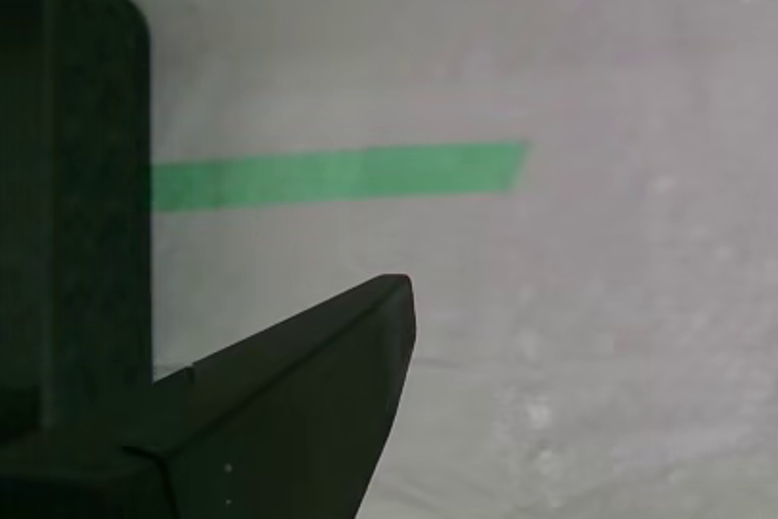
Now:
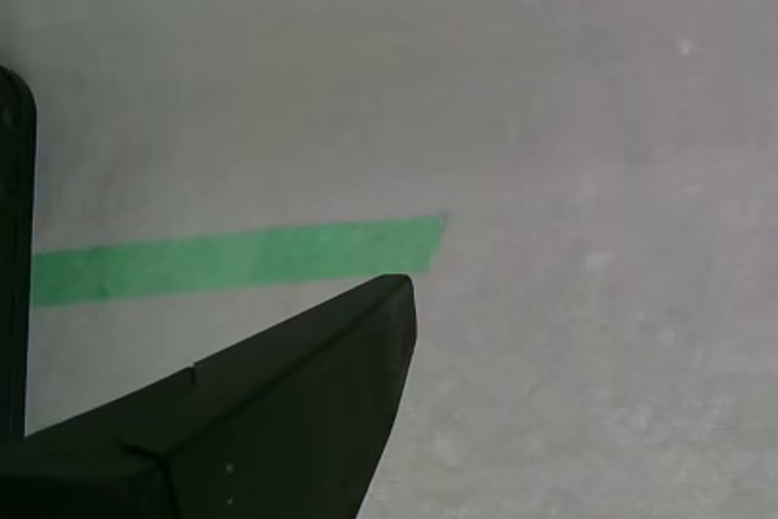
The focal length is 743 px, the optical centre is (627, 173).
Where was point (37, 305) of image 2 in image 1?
[159, 211]
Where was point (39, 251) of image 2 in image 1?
[158, 163]
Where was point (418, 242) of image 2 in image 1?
[503, 164]
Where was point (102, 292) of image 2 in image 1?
[217, 201]
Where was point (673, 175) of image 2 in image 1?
[732, 110]
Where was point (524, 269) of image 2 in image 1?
[597, 190]
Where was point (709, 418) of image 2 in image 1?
[758, 324]
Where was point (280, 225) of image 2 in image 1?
[377, 145]
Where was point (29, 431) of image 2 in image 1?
[159, 321]
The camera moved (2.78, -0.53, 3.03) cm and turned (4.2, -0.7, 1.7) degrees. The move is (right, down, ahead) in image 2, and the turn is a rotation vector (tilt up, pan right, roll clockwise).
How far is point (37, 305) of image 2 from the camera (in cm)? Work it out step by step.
Same point in image 1: (159, 211)
Lens distortion: too large to triangulate
Depth by eye ~ 25.1 cm
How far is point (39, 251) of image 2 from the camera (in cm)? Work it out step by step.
Same point in image 1: (158, 163)
Lens distortion: too large to triangulate
Depth by eye ~ 25.4 cm
